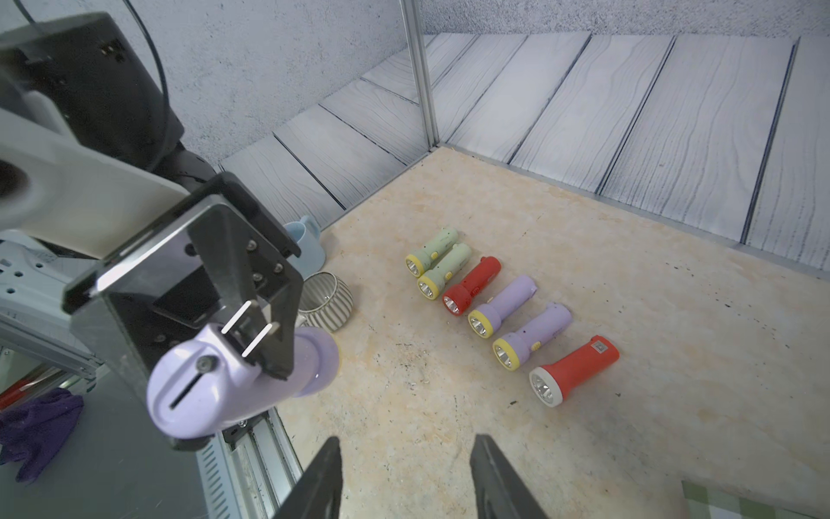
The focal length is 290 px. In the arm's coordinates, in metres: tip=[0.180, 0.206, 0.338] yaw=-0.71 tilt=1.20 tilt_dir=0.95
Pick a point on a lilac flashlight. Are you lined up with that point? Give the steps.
Lilac flashlight: at (485, 318)
Where the gripper would land, going straight down: below the picture
Gap right in the picture ≈ 0.047 m
Gap up in the picture ≈ 0.223 m
Picture right, in the arm's axes = (cos(yaw), sin(yaw)) = (cos(-0.71), sin(-0.71)) = (0.758, -0.652)
Picture up, in the arm's axes = (-sin(yaw), cos(yaw)) = (0.652, 0.758)
Move = gap right · picture right + gap up · picture up = 0.047 · (0.758, -0.652) + 0.223 · (0.652, 0.758) = (0.181, 0.138) m
Goal = tip + move = (0.180, 0.206) + (0.181, 0.138) = (0.361, 0.344) m
Distance to move = √(0.181² + 0.138²) = 0.228 m
Lined up (within 0.02 m)? 0.228 ≥ 0.02, so no
